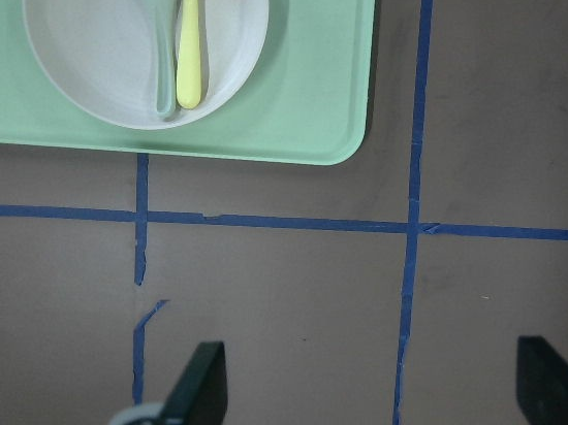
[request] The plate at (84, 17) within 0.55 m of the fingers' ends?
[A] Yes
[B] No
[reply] [A] Yes
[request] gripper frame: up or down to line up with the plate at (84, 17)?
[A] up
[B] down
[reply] [A] up
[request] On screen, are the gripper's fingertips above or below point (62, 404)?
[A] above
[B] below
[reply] [A] above
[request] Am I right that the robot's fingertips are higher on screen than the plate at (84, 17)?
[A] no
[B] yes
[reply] [A] no
